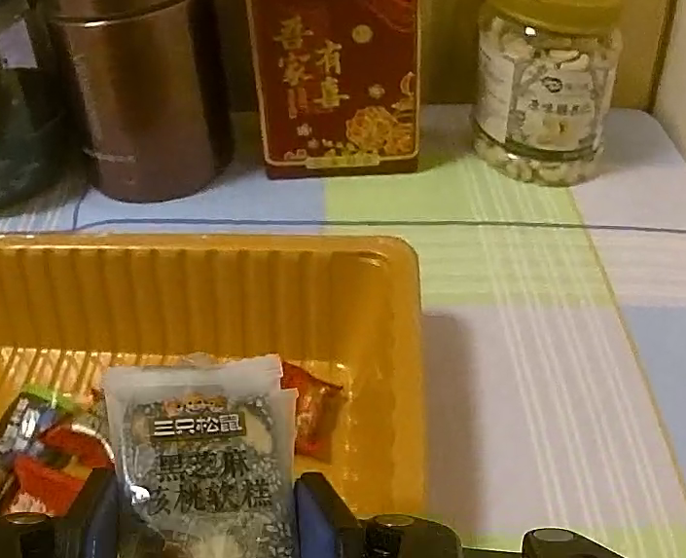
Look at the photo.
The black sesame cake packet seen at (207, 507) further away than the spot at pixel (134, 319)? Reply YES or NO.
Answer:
NO.
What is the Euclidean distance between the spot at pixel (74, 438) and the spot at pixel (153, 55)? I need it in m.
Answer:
Roughly 0.238 m in a straight line.
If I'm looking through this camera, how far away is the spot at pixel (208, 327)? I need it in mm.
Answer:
Roughly 373 mm from the viewpoint.
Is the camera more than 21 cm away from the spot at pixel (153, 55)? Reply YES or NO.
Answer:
YES.
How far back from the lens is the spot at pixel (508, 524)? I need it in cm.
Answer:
31.5 cm, roughly.
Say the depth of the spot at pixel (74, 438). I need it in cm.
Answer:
It's roughly 30.8 cm from the lens.
